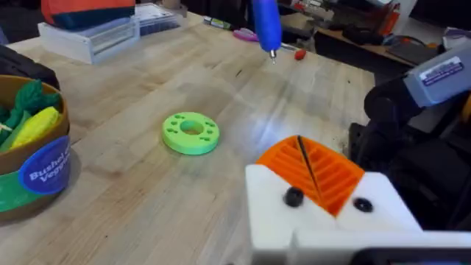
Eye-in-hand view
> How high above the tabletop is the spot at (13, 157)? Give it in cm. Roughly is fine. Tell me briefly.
It's 9 cm up.
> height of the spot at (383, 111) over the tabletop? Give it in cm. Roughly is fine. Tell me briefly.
It's 11 cm up.
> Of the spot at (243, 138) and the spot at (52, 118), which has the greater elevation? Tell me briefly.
The spot at (52, 118) is higher.
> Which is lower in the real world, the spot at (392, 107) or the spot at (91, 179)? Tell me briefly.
It's the spot at (91, 179).
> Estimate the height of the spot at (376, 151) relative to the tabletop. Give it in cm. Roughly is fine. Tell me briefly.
It's 4 cm up.
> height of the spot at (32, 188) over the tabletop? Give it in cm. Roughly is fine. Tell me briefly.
Its height is 4 cm.
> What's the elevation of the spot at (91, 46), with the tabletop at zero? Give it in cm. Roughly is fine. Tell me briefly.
Its height is 3 cm.
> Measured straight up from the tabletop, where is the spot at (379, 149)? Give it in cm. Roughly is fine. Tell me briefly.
Its height is 4 cm.
